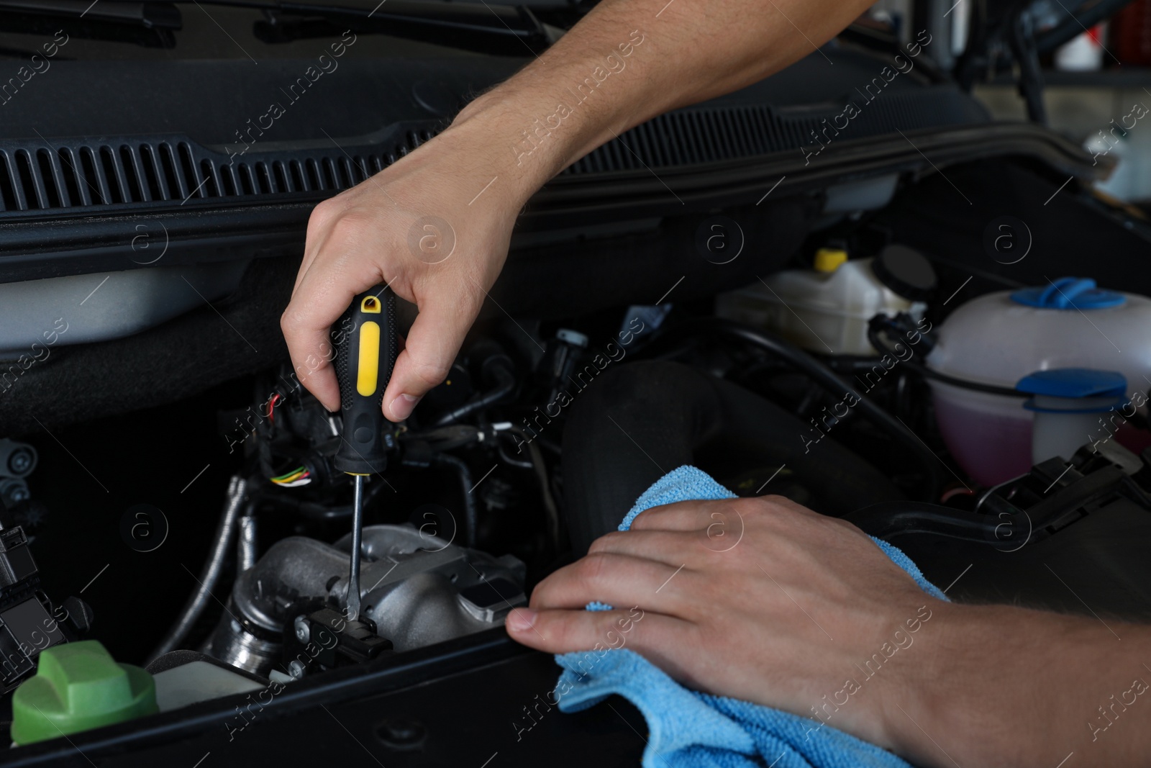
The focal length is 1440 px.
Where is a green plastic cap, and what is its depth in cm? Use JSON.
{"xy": [78, 693], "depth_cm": 62.8}
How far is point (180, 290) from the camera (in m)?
0.808
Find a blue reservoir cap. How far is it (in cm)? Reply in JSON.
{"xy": [1068, 295], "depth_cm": 110.1}
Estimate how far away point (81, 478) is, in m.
0.912
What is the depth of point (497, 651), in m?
0.695
